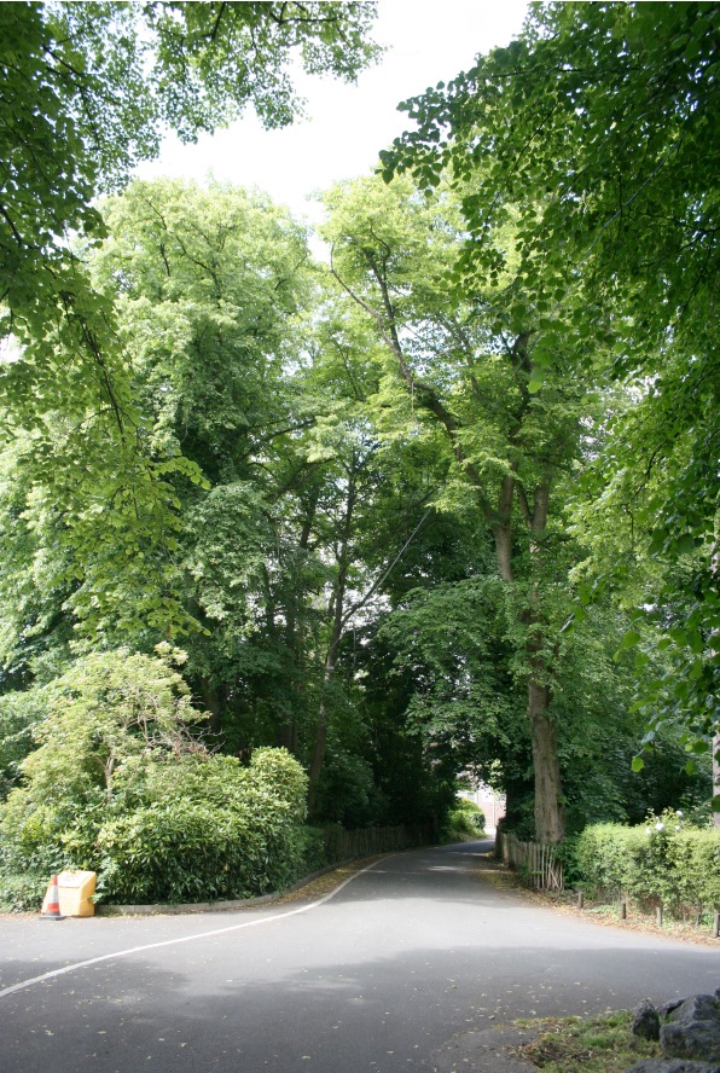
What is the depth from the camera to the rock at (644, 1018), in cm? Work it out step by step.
Edge pixels: (648, 1001), (648, 1041)
Actual span parallel to the image plane ≈ 28.0 cm
Span in pixels = 1041 - 1001 = 40 px
Focal length ≈ 780 px
Distance = focal length * actual span / span in pixels = 780 * 28.0 / 40 = 546.0 cm
